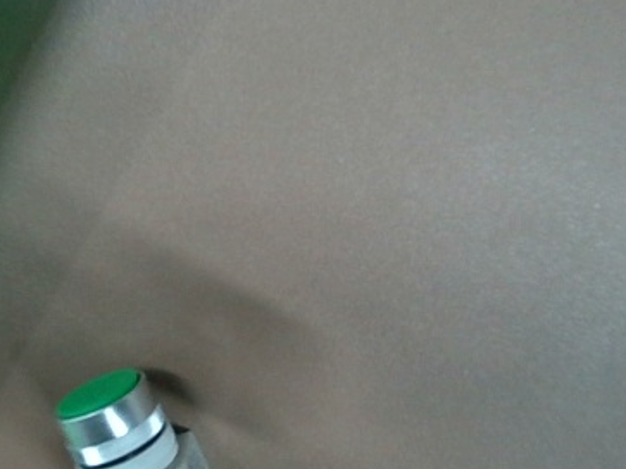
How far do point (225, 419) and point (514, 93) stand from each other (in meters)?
0.12

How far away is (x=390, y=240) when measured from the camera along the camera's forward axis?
18.3cm

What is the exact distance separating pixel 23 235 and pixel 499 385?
139 mm

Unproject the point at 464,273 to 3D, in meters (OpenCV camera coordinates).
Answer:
(0.040, 0.011, 0.187)

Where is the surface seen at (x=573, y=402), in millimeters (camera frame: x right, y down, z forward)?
(74, 48, 197)

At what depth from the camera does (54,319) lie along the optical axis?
0.18m

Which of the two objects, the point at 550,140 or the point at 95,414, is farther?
the point at 550,140

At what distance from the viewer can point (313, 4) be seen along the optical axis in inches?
6.72

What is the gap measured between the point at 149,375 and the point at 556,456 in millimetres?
122

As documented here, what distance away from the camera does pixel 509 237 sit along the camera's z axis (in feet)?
0.61

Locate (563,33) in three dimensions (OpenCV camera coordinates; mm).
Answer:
(60, -49, 178)

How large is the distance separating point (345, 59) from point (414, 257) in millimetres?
55

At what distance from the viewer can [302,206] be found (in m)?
0.18

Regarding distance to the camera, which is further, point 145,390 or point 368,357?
point 368,357

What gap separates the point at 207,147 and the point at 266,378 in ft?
0.22

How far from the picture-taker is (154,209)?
0.18 metres

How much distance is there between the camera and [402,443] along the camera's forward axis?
0.641 feet

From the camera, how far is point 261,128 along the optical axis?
0.17 metres

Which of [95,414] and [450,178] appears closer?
[95,414]

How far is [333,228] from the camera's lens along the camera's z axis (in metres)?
0.18

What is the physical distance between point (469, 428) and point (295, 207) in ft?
0.27
